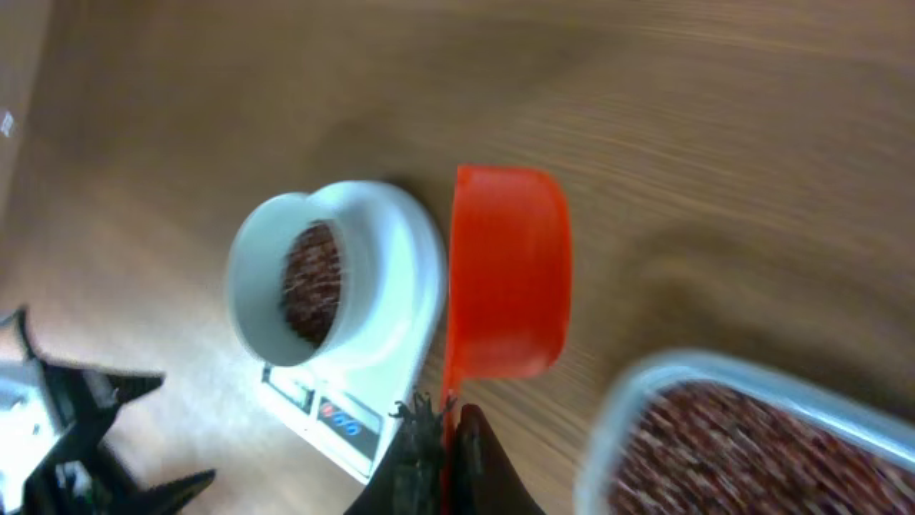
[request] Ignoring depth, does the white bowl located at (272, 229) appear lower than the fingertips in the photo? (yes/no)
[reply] no
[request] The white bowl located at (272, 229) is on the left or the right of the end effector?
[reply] left
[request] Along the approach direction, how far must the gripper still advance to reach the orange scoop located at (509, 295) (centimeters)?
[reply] 1.2 centimeters
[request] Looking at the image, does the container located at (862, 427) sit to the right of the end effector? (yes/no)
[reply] yes
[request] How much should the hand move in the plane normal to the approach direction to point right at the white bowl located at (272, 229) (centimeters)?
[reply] 14.0 centimeters to the left / 5.7 centimeters down
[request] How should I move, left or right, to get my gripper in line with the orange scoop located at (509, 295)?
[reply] right
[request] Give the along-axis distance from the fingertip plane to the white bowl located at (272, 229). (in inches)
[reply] 10.2 inches
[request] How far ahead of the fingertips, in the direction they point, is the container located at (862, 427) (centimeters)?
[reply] 6.3 centimeters
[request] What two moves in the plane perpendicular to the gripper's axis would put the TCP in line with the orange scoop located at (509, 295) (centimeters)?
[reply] 1.2 centimeters to the right / 2.4 centimeters up
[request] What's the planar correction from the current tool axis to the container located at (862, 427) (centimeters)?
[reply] 15.7 centimeters to the right / 6.2 centimeters down
